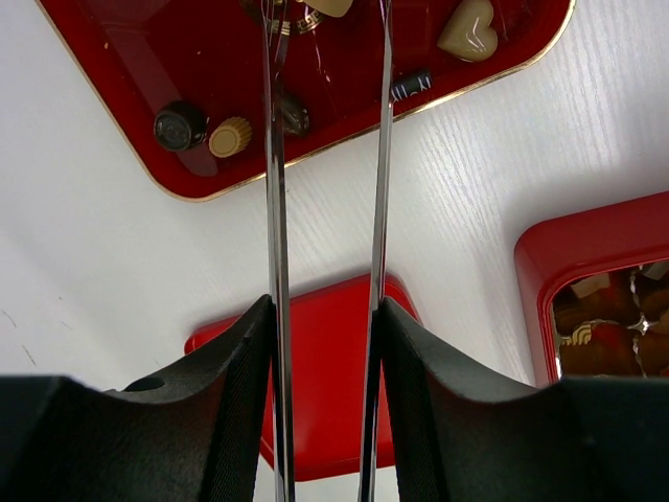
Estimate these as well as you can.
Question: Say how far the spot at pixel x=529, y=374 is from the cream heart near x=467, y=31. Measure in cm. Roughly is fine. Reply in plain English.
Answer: The vector from the spot at pixel x=529, y=374 to the cream heart near x=467, y=31 has a length of 24 cm.

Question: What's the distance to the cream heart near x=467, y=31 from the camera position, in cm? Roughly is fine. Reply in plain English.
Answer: In this image, the depth of the cream heart near x=467, y=31 is roughly 19 cm.

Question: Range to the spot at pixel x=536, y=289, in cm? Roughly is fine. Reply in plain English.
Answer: The camera sees the spot at pixel x=536, y=289 at a depth of 22 cm.

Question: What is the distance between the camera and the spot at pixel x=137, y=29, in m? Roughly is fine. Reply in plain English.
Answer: The distance from the camera to the spot at pixel x=137, y=29 is 0.22 m.

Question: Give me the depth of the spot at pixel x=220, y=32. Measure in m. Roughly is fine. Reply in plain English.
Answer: The camera sees the spot at pixel x=220, y=32 at a depth of 0.22 m.

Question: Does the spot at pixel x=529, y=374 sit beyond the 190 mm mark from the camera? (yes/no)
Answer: yes

